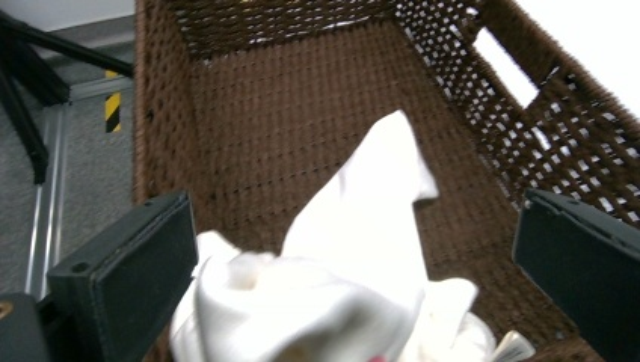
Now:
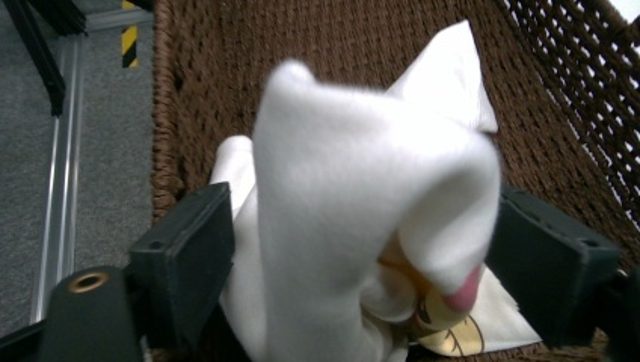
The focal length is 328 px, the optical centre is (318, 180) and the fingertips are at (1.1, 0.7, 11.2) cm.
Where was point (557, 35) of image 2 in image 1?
[480, 111]
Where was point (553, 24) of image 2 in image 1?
[475, 102]
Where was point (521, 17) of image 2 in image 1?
[452, 93]
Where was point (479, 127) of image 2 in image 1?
[419, 196]
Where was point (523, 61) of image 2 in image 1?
[457, 130]
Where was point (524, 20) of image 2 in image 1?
[455, 96]
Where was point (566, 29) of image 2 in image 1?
[485, 107]
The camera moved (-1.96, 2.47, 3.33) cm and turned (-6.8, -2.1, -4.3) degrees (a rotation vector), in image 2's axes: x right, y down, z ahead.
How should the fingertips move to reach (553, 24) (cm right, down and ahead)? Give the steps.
In image 1: (475, 102)
Lens distortion: small
Without the rotation = (475, 102) rotated by (6.8, 2.1, 4.3) degrees = (503, 71)
Parallax in x = 503 - 553 = -50 px
Pixels from centre = 503 - 318 = 185 px
Depth = (focal length * move right - pixels from centre * move ahead) / parallax = (328 * (-1.96) - 185 * 3.33) / (-50) = (-642.88 - 616.05) / (-50) = -1258.93 / (-50) = 25.2 cm
Right of the camera: about 18.3 cm
Down from the camera: about -12.1 cm
From the fingertips = (right, down, depth) - fingertips = (18.3, -12.1, 25.2) - (1.1, 0.7, 11.2) = (17.2, -12.8, 14.0) cm
Between the fingers? no
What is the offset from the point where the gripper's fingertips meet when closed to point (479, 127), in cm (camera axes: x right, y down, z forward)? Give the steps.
In image 1: (419, 196)
Lens distortion: small
Without the rotation = (419, 196) rotated by (6.8, 2.1, 4.3) degrees = (432, 165)
Parallax in x = 432 - 479 = -47 px
Pixels from centre = 432 - 318 = 114 px
Depth = (focal length * move right - pixels from centre * move ahead) / parallax = (328 * (-1.96) - 114 * 3.33) / (-47) = (-642.88 - 379.62) / (-47) = -1022.5 / (-47) = 21.8 cm
Right of the camera = (x - centre x) * depth / focal length = (479 - 318) * 21.8 / 328 = 10.7 cm
Down from the camera = (y - centre y) * depth / focal length = (127 - 180) * 21.8 / 328 = -3.5 cm
From the fingertips = (right, down, depth) - fingertips = (10.7, -3.5, 21.8) - (1.1, 0.7, 11.2) = (9.6, -4.2, 10.6) cm
Between the fingers? no
